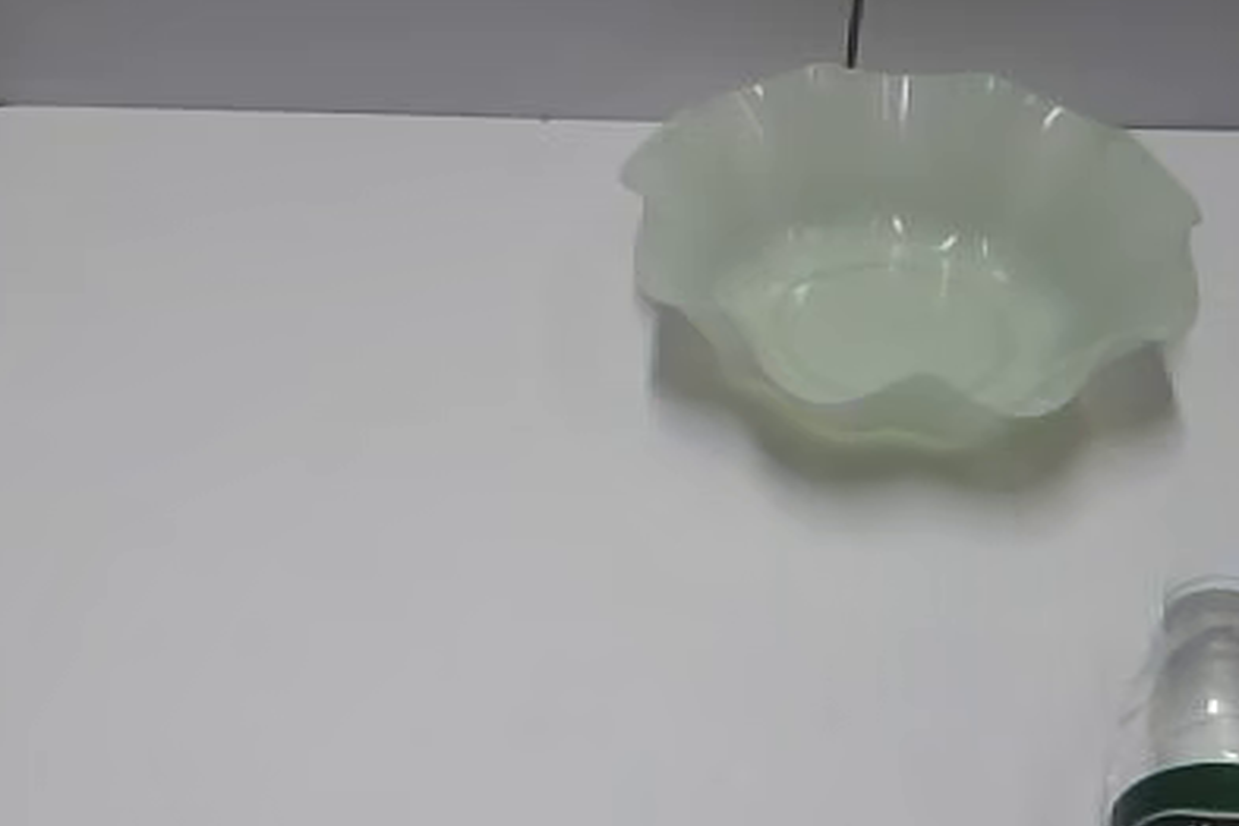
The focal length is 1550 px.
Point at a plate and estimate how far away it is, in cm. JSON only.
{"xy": [915, 244], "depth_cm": 64.3}
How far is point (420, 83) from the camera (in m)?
0.710
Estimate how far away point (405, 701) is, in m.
0.468
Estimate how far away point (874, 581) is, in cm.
50.8
